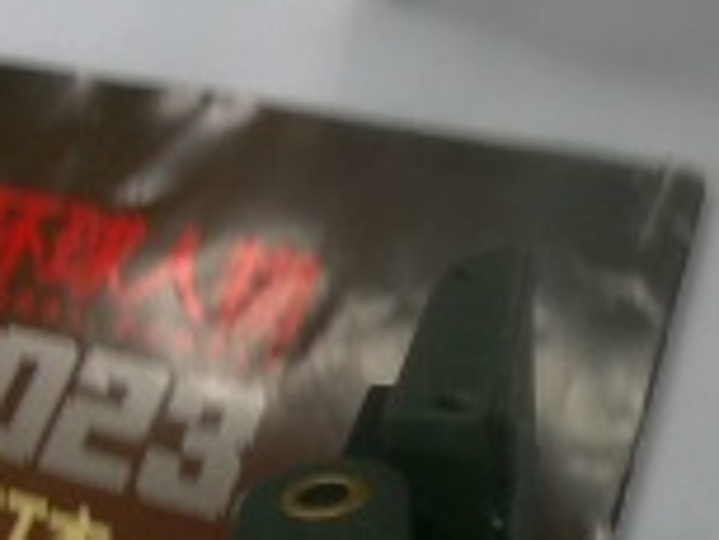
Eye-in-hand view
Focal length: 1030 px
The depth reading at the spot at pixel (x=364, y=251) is 0.195 m.
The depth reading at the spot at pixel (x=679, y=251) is 0.173 m.
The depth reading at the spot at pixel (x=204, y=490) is 0.186 m.
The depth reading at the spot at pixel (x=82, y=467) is 0.196 m.
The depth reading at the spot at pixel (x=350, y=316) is 0.191 m.
